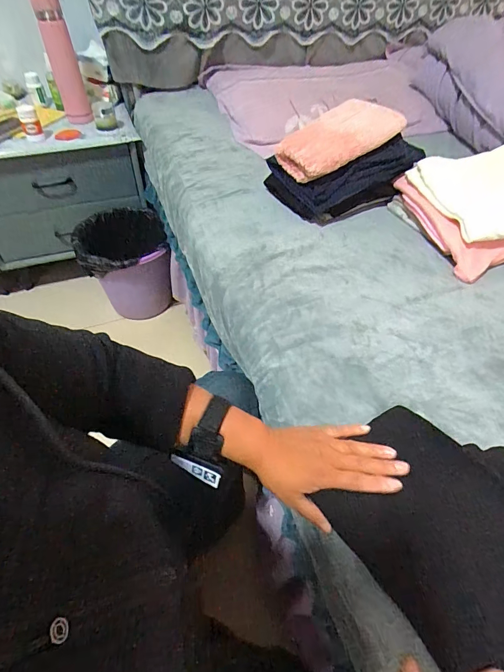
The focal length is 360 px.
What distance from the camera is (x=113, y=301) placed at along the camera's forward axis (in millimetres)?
1231

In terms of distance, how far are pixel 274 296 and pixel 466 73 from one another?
0.866 m

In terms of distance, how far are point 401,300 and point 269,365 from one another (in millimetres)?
256

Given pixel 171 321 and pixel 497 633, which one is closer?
pixel 497 633

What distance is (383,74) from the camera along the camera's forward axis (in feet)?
3.677

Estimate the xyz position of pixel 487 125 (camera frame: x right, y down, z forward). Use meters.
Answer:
(0.587, -0.523, 0.905)

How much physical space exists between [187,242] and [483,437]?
62.5 centimetres

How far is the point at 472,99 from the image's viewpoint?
0.906 meters

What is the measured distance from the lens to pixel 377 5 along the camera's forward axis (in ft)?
3.632

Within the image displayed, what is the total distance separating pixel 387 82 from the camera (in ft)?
3.672

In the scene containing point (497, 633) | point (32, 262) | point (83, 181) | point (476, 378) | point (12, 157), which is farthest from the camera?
point (32, 262)

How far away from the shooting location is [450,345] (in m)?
0.542

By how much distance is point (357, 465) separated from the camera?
1.295 feet

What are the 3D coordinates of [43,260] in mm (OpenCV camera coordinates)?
(-669, -242, 1169)

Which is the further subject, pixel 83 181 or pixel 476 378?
pixel 83 181

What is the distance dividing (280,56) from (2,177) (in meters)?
0.891

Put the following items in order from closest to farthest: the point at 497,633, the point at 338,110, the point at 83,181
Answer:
the point at 497,633, the point at 338,110, the point at 83,181

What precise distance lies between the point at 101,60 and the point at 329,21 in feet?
2.285

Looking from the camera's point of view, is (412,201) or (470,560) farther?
(412,201)

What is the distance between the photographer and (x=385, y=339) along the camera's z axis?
1.768 ft

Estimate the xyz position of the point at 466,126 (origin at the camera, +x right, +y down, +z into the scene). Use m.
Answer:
(0.574, -0.562, 0.974)

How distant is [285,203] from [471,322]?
42.1cm

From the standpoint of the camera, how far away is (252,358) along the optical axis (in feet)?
1.795
